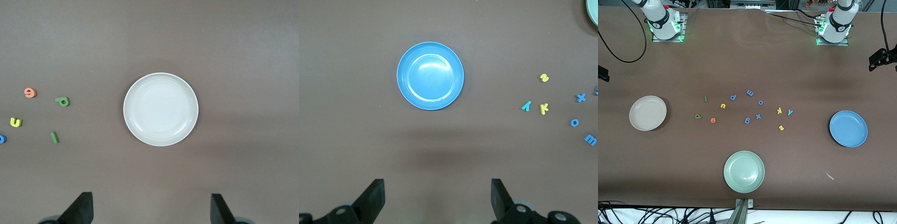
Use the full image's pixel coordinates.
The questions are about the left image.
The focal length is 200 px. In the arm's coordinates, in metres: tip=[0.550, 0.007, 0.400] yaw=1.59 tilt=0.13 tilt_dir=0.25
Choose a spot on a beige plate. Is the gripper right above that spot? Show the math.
Beige plate: pixel (161, 109)
Spot straight below the gripper: (157, 112)
Gap right in the picture ≈ 0.011 m
Gap up in the picture ≈ 0.008 m
Picture right, in the arm's axes = (cos(yaw), sin(yaw)) = (cos(1.59), sin(1.59)) = (-0.019, 1.000)
Picture up, in the arm's axes = (-sin(yaw), cos(yaw)) = (-1.000, -0.019)
Move = gap right × picture right + gap up × picture up = 0.011 × (-0.019, 1.000) + 0.008 × (-1.000, -0.019) = (-0.008, 0.011) m
Goal = tip + move = (0.550, 0.007) + (-0.008, 0.011) = (0.542, 0.018) m
Length of the move = √((-0.008)² + 0.011²) = 0.014 m
Lined up (within 0.02 m)? 0.014 < 0.02, so yes
